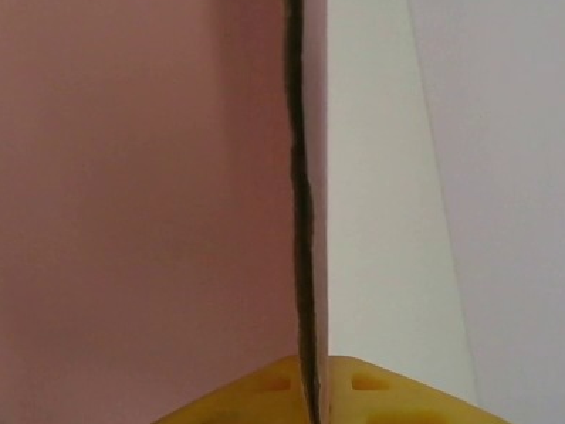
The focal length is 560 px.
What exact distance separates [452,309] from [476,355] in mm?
67

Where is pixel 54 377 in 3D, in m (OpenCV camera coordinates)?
(-0.071, 0.052, 0.181)

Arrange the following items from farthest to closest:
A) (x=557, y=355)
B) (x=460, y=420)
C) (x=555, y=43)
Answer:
(x=557, y=355)
(x=555, y=43)
(x=460, y=420)

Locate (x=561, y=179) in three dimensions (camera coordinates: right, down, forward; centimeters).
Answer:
(22.3, -2.6, 42.9)

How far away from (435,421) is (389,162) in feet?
1.138

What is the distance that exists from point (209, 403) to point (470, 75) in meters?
0.416

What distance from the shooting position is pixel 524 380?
51.9 cm

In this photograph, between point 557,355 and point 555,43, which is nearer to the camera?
point 555,43

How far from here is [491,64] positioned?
421 mm

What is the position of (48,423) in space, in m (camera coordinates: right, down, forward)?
(-0.074, 0.067, 0.183)

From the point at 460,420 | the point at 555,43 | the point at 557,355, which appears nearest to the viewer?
the point at 460,420

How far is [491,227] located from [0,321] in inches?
16.05

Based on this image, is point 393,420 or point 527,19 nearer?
point 393,420

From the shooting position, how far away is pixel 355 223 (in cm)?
36.5

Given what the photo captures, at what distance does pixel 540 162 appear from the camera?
1.419 ft

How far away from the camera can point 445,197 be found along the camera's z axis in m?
0.495

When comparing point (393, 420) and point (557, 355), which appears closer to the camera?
point (393, 420)

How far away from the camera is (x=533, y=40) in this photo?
39.6cm

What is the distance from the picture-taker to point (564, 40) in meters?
0.385

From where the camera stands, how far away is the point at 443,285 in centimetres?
49.4

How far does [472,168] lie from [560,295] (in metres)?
0.133

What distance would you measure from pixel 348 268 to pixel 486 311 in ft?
0.744

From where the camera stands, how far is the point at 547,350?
0.494 metres
